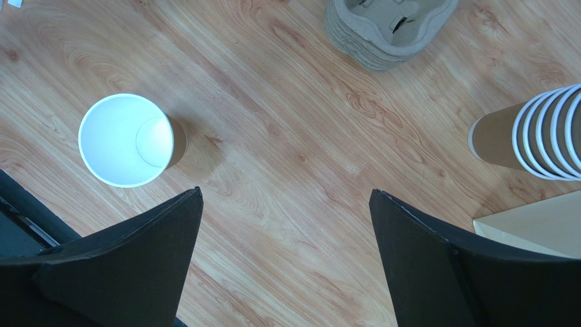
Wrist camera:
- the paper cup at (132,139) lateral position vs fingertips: 0.186 metres left
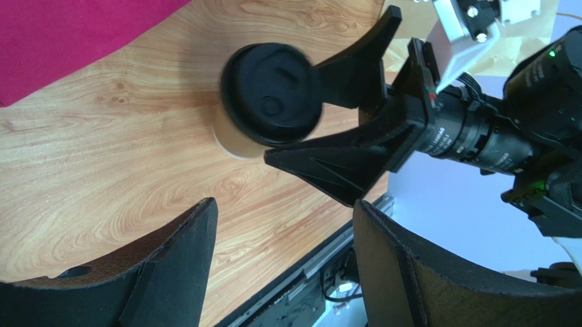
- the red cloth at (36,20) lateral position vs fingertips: 0.146 metres left
